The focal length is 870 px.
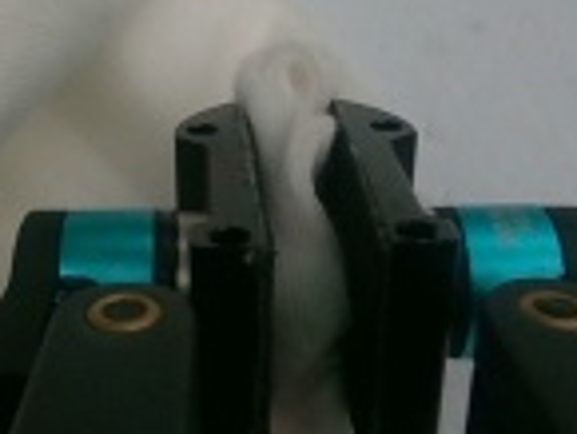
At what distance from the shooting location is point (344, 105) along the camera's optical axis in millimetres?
102

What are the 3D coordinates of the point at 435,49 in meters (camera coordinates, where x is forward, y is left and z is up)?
(0.132, -0.022, 0.025)

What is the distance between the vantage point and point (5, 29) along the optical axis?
99 mm

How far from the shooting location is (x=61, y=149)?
106mm

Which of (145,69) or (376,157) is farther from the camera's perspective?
(145,69)

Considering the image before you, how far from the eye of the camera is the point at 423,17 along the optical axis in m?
0.135

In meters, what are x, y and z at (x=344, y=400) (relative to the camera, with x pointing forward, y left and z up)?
(0.090, -0.005, -0.019)

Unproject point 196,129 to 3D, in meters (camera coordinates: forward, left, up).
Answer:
(0.095, 0.010, 0.010)

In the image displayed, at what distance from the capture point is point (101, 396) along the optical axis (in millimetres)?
61

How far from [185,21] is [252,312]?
0.050 meters

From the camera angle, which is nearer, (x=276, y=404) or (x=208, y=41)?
(x=276, y=404)

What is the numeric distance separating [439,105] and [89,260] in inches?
2.55

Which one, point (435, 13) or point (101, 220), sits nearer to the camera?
point (101, 220)

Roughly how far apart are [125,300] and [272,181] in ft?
0.098

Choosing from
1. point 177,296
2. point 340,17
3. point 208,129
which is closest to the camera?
point 177,296

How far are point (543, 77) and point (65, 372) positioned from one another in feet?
0.307

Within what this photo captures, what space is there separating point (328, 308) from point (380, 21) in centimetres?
6.0

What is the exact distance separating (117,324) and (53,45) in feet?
0.153

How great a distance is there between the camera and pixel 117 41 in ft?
0.363

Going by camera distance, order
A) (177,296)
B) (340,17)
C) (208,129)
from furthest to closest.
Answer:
(340,17) > (208,129) > (177,296)

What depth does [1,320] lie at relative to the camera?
0.074 m

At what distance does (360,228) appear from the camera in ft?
0.278

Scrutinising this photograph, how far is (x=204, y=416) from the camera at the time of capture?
7.8 cm
